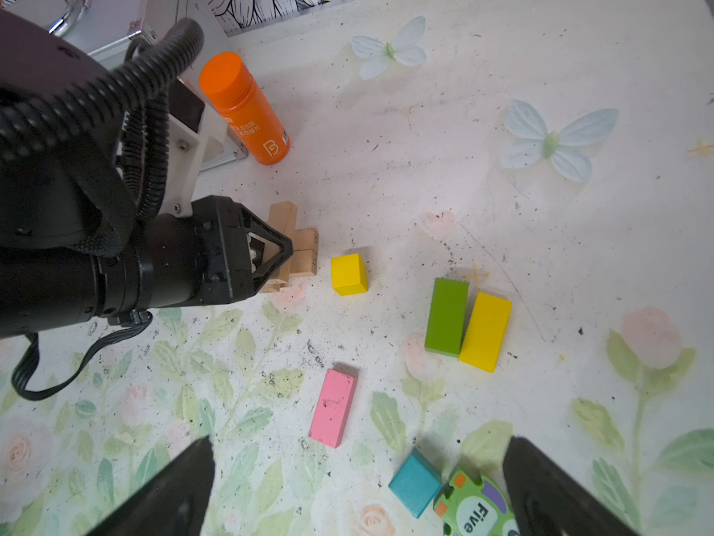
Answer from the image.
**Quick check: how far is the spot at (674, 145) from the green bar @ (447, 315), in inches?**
10.5 in or so.

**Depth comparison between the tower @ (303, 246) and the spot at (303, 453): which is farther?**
That would be the tower @ (303, 246).

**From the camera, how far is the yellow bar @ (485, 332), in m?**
Close to 0.259 m.

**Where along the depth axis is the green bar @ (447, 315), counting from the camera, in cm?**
The depth is 25.9 cm.

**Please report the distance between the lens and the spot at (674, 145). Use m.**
Roughly 0.285 m from the viewpoint.

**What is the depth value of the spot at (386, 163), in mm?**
I'd say 361 mm.

